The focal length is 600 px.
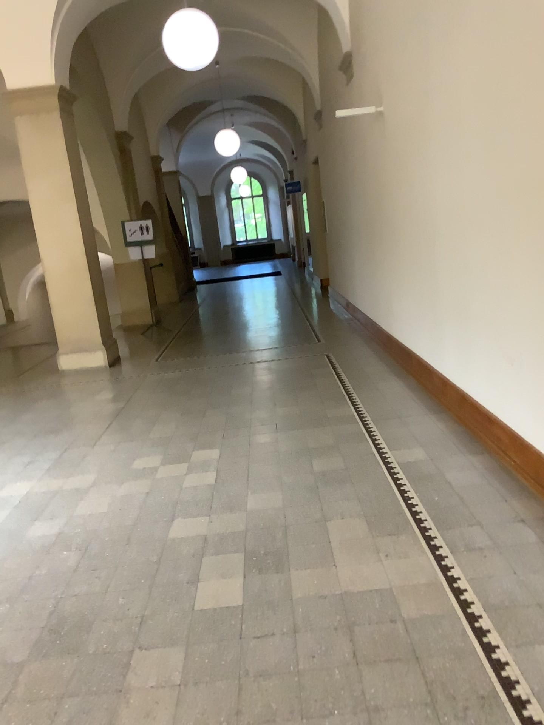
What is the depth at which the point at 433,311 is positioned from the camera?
14.7 ft

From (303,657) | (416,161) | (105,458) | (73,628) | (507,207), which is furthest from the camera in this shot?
(416,161)

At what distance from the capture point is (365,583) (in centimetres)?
245

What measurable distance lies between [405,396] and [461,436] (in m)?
0.96

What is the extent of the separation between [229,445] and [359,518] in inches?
56.4

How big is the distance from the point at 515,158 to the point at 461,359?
149cm

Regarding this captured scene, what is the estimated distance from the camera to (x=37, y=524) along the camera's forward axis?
3322mm

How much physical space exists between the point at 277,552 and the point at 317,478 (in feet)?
2.65

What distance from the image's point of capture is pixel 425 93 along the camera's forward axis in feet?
13.5

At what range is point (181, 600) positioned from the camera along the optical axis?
248 cm

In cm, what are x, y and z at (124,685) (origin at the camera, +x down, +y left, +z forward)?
(112, 50, 204)

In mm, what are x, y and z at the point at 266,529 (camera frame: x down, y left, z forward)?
(871, 22, 2990)

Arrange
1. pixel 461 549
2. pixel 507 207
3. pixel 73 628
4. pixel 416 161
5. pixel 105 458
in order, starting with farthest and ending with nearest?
pixel 416 161
pixel 105 458
pixel 507 207
pixel 461 549
pixel 73 628

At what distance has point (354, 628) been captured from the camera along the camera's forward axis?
2191 millimetres

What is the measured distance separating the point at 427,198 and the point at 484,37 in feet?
4.36

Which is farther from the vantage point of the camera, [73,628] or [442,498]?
[442,498]

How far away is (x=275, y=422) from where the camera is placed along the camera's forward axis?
4.59 m

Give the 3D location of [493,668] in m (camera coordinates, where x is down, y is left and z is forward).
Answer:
(1.01, -0.71, 1.93)

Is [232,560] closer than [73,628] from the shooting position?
No

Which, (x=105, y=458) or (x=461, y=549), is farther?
(x=105, y=458)

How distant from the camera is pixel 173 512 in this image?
328 centimetres

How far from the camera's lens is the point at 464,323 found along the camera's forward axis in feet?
12.6

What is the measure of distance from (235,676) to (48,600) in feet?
3.31
